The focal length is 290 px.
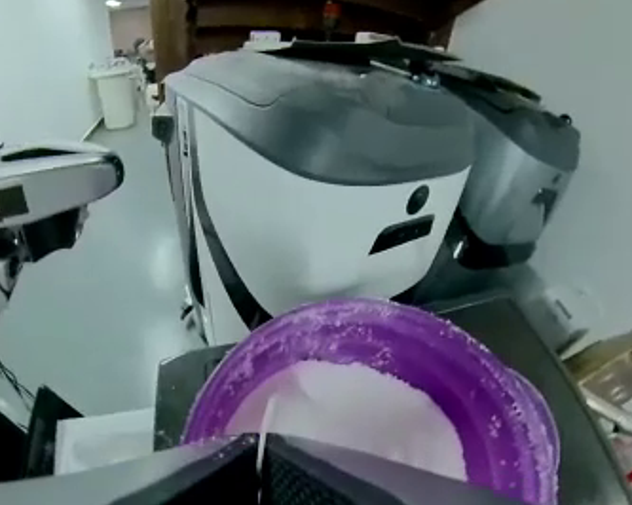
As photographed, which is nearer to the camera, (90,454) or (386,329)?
(386,329)

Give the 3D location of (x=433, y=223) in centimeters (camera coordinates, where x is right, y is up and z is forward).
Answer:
(22.3, 5.8, 54.3)

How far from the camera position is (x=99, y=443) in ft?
0.684

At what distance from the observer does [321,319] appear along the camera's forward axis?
0.148 meters

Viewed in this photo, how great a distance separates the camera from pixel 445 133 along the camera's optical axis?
1.383 ft

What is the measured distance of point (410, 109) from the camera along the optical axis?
36.5cm

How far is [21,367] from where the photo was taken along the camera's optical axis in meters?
0.875

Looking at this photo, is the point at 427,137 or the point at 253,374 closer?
the point at 253,374

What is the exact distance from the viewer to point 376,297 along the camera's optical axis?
1.872 feet

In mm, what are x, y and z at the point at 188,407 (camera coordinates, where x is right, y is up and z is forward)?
(-118, -145, 227)

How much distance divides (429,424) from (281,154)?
0.319 m

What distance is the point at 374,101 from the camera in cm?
35.1

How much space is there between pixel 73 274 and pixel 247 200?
1.629 m

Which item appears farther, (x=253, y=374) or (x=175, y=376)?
(x=175, y=376)

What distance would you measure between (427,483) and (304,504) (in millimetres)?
37

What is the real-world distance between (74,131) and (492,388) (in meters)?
3.754

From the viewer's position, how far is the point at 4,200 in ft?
0.345

